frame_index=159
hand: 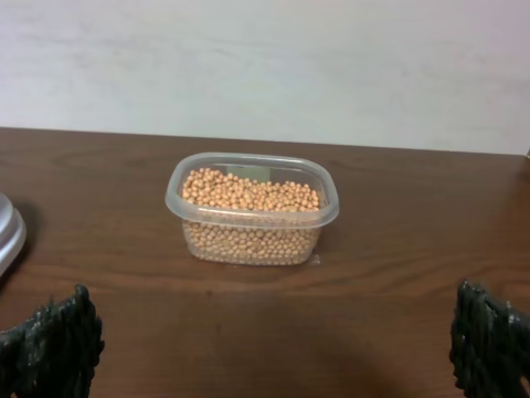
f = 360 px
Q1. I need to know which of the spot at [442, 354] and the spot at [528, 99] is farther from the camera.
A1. spot at [528, 99]

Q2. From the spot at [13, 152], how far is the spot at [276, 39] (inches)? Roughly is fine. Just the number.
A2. 17

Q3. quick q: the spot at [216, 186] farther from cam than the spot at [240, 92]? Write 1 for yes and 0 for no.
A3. 0

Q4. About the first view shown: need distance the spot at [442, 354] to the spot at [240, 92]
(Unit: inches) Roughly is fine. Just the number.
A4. 18

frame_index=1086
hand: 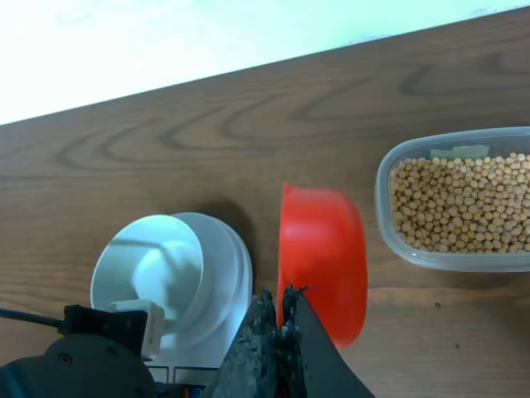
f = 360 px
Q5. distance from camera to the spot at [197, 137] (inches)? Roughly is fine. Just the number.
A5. 20

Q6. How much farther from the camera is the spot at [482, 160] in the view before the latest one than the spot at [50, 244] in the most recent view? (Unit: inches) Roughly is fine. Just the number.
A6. 5

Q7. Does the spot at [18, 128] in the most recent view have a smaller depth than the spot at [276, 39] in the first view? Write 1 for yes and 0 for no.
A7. 0

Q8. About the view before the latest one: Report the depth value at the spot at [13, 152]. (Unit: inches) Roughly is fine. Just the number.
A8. 21

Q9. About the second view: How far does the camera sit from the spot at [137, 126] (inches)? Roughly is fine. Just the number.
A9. 22

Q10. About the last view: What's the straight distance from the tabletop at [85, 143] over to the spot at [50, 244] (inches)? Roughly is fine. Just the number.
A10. 7

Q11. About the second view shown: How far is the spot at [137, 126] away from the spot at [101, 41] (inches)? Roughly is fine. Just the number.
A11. 5

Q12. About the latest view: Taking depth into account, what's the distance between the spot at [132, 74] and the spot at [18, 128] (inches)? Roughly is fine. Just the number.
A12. 11

